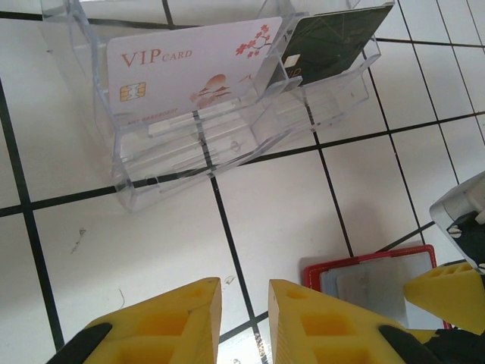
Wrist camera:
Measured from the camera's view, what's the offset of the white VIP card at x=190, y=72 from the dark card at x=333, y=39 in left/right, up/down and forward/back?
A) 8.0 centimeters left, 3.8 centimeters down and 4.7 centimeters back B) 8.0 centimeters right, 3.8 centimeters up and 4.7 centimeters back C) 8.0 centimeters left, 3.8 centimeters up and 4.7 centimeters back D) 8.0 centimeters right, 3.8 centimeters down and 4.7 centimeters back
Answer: A) 8.0 centimeters left, 3.8 centimeters down and 4.7 centimeters back
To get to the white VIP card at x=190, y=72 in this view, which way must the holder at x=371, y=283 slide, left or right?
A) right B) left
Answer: B) left
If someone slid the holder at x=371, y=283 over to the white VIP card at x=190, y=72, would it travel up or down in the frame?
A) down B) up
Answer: B) up
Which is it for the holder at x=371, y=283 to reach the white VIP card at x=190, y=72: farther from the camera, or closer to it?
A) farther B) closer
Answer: B) closer
